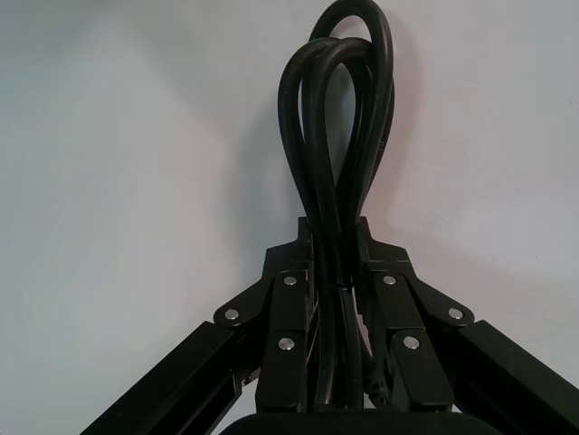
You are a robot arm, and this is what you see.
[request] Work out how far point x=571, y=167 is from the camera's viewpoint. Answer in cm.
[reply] 13 cm
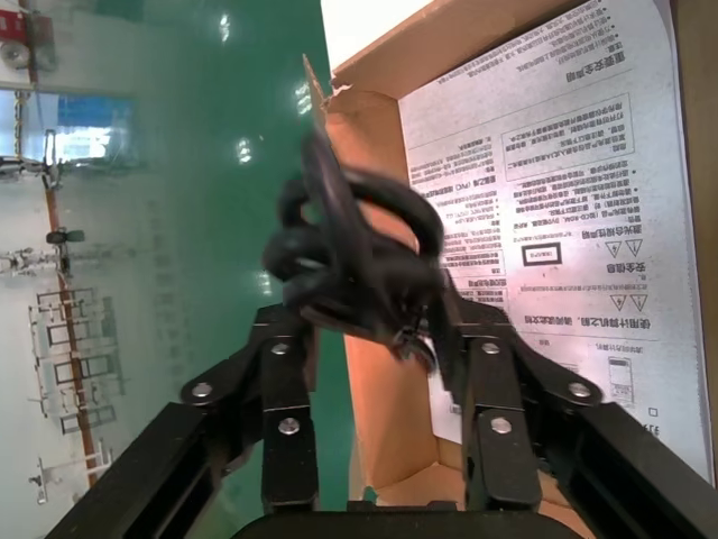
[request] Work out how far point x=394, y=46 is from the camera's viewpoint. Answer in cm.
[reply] 26 cm
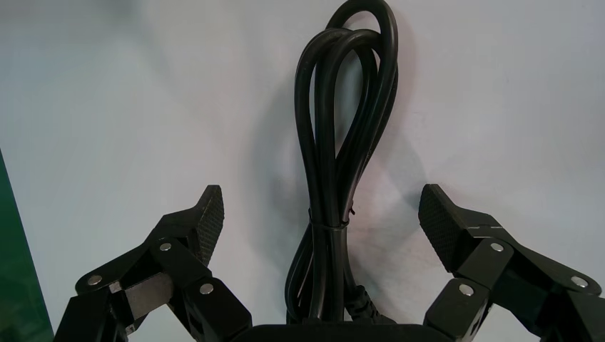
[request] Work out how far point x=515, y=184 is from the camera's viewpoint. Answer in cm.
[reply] 14 cm
